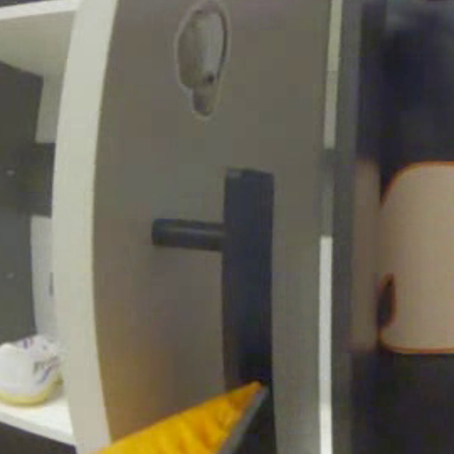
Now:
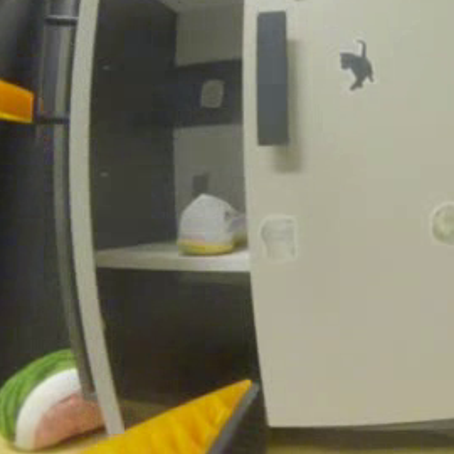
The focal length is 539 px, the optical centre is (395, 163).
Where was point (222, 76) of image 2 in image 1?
hidden
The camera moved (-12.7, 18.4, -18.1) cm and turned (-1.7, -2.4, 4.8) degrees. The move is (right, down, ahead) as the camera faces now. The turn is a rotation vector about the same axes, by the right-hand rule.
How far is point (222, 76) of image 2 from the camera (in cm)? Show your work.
Match in image 1: hidden, so can't triangulate
Estimated depth ≈ 87.9 cm
